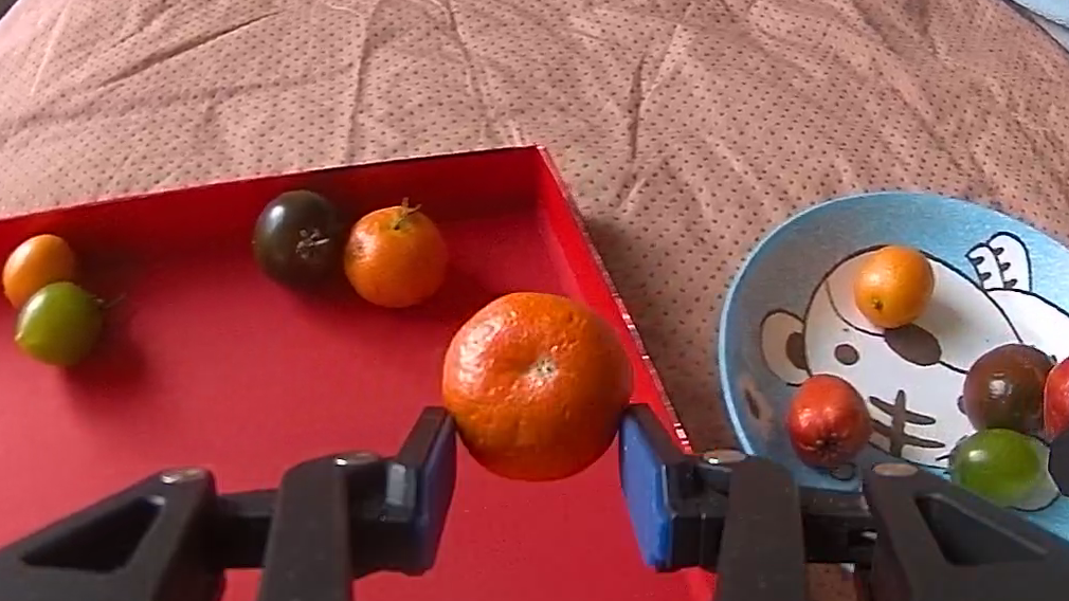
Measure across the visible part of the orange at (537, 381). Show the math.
Real size ≈ 3.9 cm
Opposite edges: (493, 300), (584, 469)
Apparent size = √((584 − 493)² + (469 − 300)²) = 192 px
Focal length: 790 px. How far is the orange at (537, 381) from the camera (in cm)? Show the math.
Distance = focal length × real size ÷ apparent size = 790 × 3.9 ÷ 192 = 16.0 cm
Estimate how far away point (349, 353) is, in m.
0.276
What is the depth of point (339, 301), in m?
0.292
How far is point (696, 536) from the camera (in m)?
0.104
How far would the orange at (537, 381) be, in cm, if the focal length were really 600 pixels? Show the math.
Distance = focal length × real size ÷ apparent size = 600 × 3.9 ÷ 192 = 12.2 cm
